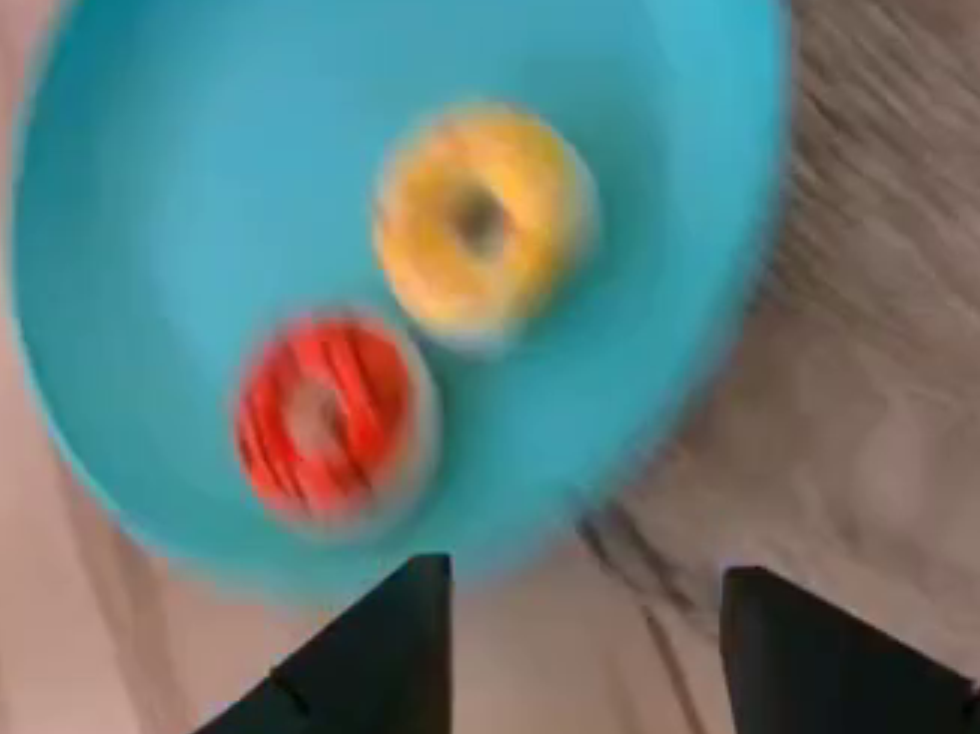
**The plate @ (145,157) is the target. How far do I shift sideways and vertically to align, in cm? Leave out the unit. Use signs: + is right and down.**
-10.5, -3.8

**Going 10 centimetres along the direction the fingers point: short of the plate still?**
yep

